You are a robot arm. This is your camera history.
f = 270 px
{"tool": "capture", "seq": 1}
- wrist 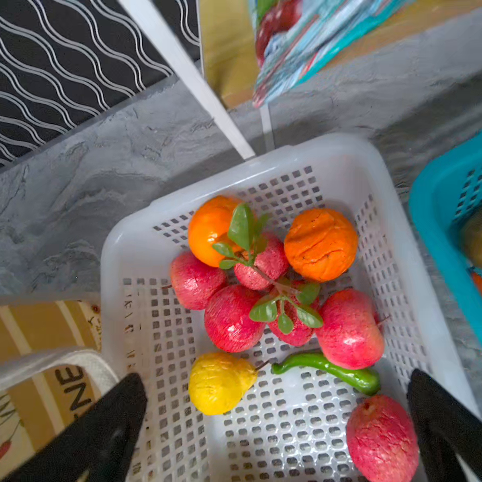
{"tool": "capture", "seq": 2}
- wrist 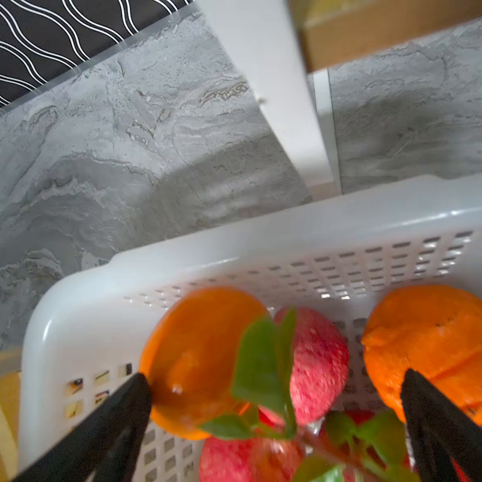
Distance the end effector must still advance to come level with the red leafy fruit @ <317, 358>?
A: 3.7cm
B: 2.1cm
A: 3.7cm
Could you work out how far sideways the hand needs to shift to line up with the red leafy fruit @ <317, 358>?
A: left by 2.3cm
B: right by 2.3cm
B: right by 2.3cm
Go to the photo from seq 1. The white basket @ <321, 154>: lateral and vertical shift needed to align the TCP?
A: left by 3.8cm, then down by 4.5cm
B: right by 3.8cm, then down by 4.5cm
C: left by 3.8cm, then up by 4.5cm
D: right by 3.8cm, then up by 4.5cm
D: right by 3.8cm, then up by 4.5cm
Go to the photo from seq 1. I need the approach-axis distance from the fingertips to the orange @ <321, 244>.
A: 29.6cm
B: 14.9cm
B: 14.9cm
